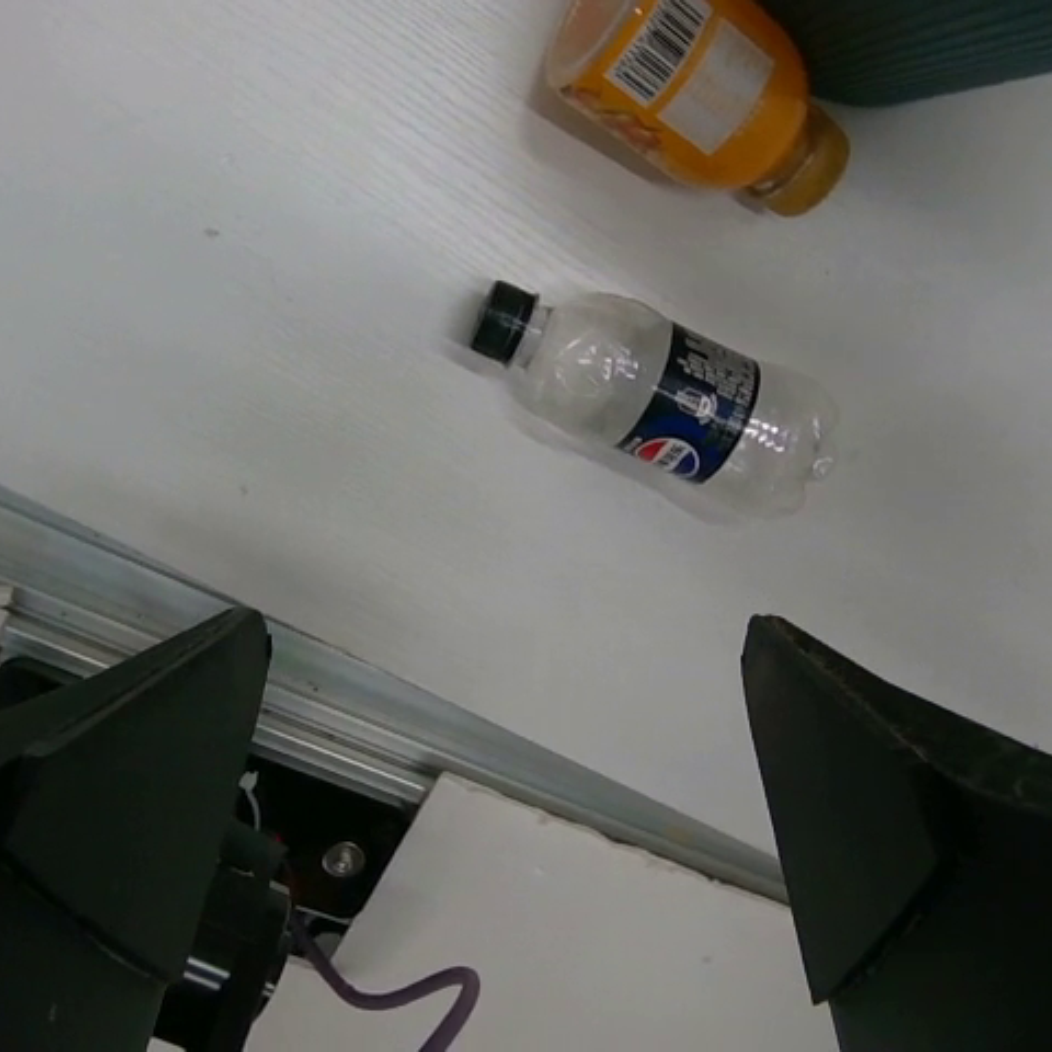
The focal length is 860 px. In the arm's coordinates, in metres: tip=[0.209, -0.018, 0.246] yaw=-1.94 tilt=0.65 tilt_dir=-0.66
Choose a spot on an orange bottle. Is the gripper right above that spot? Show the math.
Orange bottle: pixel (695, 82)
Going straight down, the gripper lands at: (407, 431)
Offset right in the picture ≈ 0.096 m
Offset up in the picture ≈ 0.128 m
Picture right, in the arm's axes = (cos(yaw), sin(yaw)) = (cos(-1.94), sin(-1.94)) = (-0.361, -0.933)
Picture up, in the arm's axes = (-sin(yaw), cos(yaw)) = (0.933, -0.361)
Move = offset right * picture right + offset up * picture up = 0.096 * (-0.361, -0.933) + 0.128 * (0.933, -0.361) = (0.085, -0.136) m
New position = tip + move = (0.209, -0.018) + (0.085, -0.136) = (0.294, -0.154) m
Distance to move = sqrt(0.085^2 + (-0.136)^2) = 0.160 m
Lined up (within 0.02 m)? 0.160 >= 0.02, so no
